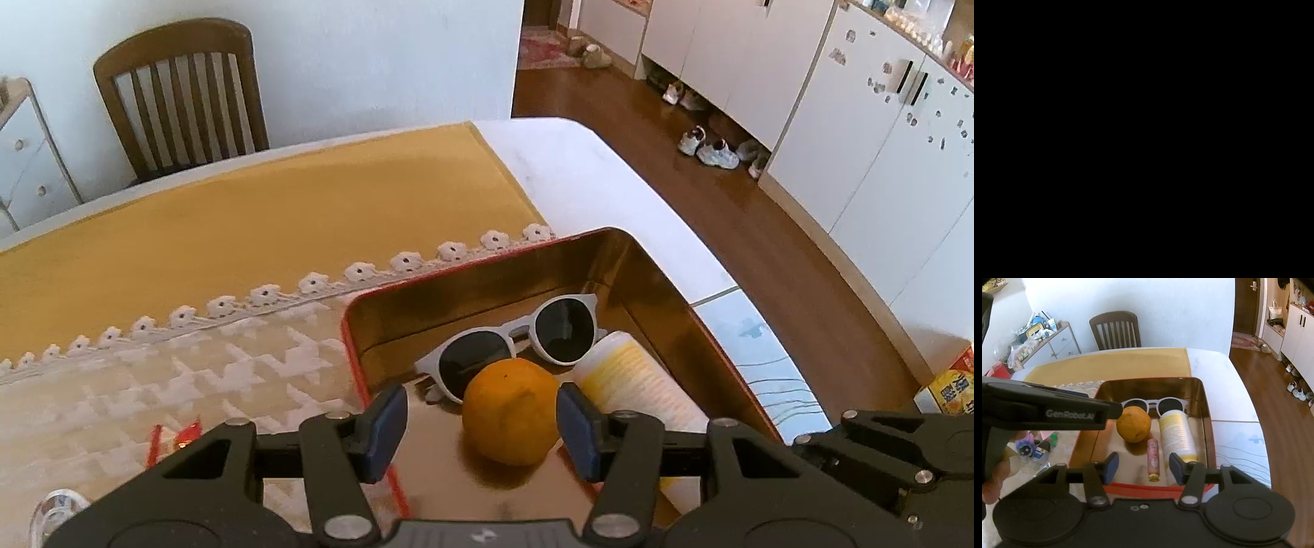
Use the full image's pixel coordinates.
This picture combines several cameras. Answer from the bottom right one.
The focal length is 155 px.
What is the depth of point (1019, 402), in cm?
5.8
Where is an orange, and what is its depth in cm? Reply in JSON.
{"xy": [1133, 424], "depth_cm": 21.6}
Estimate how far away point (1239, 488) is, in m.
0.058
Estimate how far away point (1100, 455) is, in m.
0.248
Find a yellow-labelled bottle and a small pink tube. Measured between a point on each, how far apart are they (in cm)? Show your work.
Yellow-labelled bottle: at (1177, 433), depth ≈ 19.8 cm
Small pink tube: at (1153, 457), depth ≈ 21.0 cm
Difference across the image ≈ 4.6 cm
Depth difference = 21.0 − 19.8 = 1.2 cm
Distance = √(difference across the image² + depth difference²) = √(4.6² + 1.2²) = 4.8 cm
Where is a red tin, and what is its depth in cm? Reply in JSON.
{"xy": [1206, 411], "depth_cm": 20.6}
